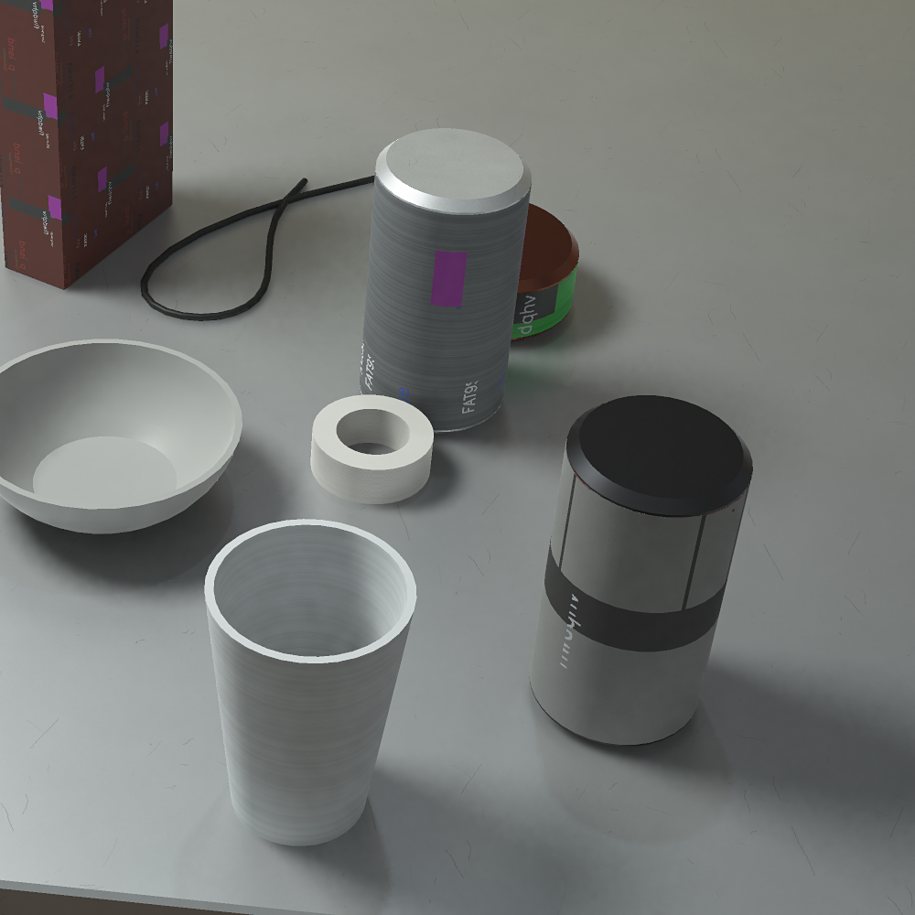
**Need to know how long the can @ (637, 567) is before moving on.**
13.2 cm

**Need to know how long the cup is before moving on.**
11.4 cm

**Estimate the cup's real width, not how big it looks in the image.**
6.1 cm

